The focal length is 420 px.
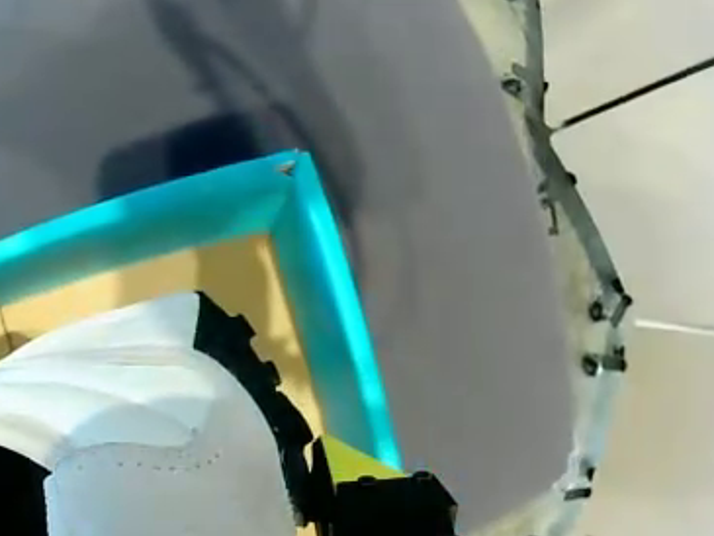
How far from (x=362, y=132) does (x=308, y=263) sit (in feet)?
0.531

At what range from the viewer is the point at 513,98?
124.3cm

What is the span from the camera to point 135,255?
0.218 m

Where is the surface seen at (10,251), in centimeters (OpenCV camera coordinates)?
(-12.7, -0.7, 11.4)

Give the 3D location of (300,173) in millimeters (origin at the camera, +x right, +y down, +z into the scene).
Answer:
(-20, -34, 145)

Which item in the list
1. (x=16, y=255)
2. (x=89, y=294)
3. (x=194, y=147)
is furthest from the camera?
(x=194, y=147)

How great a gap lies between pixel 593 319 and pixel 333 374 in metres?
1.439

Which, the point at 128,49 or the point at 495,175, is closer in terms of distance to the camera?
the point at 128,49

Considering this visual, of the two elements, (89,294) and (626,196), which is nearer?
(89,294)

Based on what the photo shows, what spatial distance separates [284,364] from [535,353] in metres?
0.224

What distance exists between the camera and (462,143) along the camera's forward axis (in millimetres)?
327

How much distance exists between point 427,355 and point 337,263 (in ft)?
0.625

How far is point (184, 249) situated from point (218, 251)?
23 mm

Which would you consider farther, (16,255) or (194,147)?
(194,147)

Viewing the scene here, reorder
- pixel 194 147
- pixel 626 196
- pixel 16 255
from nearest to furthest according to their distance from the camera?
pixel 16 255, pixel 194 147, pixel 626 196

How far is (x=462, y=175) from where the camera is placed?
326 millimetres

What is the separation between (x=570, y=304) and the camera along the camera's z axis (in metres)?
1.298

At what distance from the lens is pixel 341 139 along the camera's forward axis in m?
0.297

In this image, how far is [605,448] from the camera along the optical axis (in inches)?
50.97

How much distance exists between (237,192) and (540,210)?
0.296 metres

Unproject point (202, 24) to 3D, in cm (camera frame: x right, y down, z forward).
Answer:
(-11.2, -19.5, 26.9)

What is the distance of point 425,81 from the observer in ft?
1.050

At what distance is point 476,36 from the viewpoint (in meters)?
0.341
